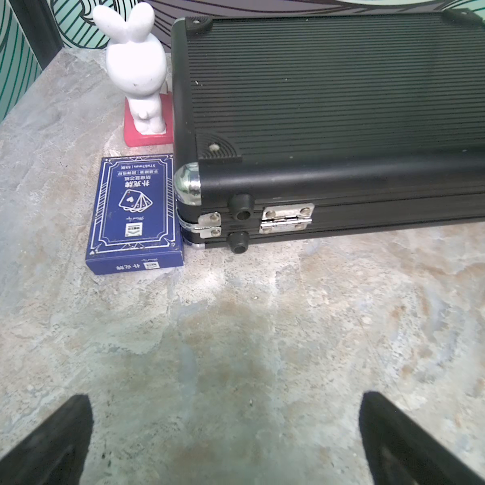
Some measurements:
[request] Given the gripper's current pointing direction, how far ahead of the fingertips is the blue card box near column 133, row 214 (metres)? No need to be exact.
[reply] 0.12 metres
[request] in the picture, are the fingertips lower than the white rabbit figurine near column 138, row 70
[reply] Yes
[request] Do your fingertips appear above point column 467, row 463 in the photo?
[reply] Yes
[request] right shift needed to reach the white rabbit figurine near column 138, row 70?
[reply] No
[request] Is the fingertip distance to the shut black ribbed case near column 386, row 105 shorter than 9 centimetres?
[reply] No
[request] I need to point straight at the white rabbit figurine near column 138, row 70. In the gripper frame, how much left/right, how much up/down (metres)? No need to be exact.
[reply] Left by 0.06 metres, then up by 0.11 metres
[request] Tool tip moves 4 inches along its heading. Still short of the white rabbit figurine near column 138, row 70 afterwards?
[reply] Yes
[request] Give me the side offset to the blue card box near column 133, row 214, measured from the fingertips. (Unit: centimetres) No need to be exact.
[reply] Left by 7 centimetres
